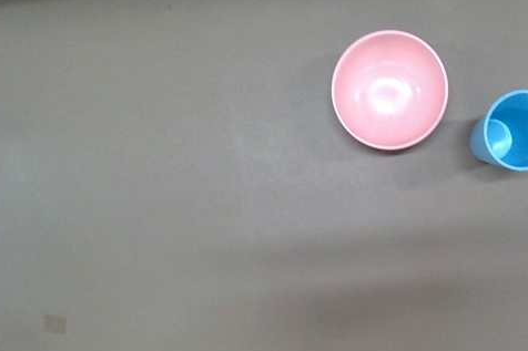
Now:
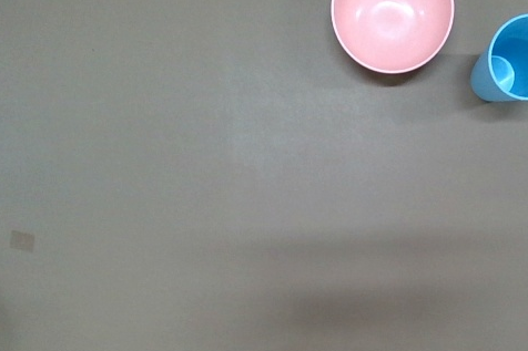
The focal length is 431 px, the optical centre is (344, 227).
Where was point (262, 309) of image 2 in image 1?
out of view
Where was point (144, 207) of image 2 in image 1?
[167, 285]
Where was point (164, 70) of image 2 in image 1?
[179, 156]
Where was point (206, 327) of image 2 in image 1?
out of view
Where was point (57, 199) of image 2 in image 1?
[85, 283]
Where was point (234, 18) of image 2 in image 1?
[241, 104]
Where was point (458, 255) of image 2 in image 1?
[471, 311]
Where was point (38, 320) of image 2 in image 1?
out of view
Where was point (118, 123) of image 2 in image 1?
[138, 208]
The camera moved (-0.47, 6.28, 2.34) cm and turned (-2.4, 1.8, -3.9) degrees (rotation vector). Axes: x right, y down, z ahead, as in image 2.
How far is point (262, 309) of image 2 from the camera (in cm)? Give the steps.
Match in image 1: out of view, so can't triangulate
Depth by eye ≈ 56.6 cm
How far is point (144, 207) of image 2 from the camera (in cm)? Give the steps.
Match in image 1: (167, 285)
Lens distortion: small
Without the rotation = (167, 285) rotated by (2.4, -1.8, 3.9) degrees = (149, 255)
Disparity in y = 255 - 207 = 48 px
Pixels from centre = 255 - 227 = 28 px
Depth = (focal length × move down - pixels from centre × move ahead) / disparity = (431 × 6.28 - 28 × 2.34) / 48 = (2706.68 - 65.52) / 48 = 2641.16 / 48 = 55.0 cm
